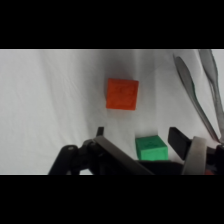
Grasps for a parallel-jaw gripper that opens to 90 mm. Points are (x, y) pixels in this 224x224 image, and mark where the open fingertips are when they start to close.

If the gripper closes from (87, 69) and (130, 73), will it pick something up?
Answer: No

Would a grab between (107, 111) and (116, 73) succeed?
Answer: Yes

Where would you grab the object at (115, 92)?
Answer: [[101, 93], [139, 95]]

